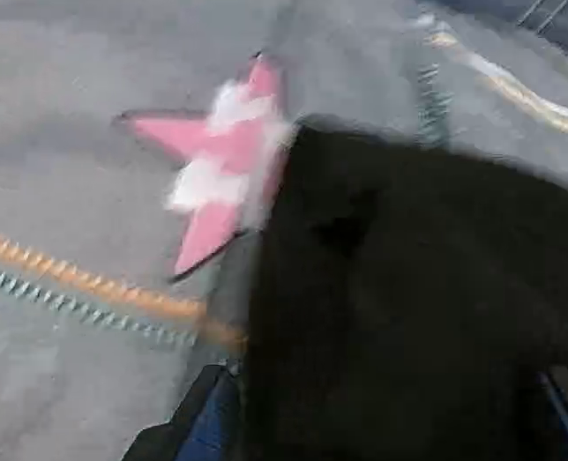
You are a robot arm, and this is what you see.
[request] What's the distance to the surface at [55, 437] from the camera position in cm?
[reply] around 13.4 centimetres
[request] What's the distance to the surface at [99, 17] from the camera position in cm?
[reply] around 19.1 centimetres
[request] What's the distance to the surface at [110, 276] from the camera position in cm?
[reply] around 15.7 centimetres
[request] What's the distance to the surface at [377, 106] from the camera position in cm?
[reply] around 21.9 centimetres
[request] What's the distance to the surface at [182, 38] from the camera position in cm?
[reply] around 20.1 centimetres
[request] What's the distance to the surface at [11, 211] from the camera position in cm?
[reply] around 15.5 centimetres
